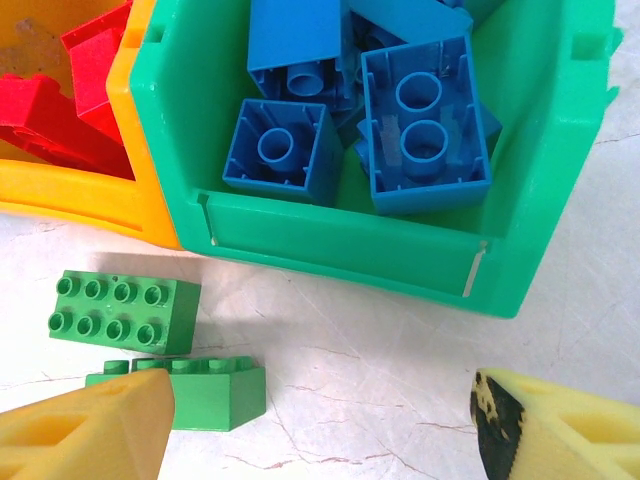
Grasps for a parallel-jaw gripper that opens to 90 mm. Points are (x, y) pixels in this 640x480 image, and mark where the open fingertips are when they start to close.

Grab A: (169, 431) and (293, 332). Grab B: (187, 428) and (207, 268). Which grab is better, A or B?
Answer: A

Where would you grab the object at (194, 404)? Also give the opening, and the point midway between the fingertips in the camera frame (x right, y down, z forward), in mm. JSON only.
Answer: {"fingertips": [[229, 478], [235, 305]], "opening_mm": 67, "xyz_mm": [-34, 60, 161]}

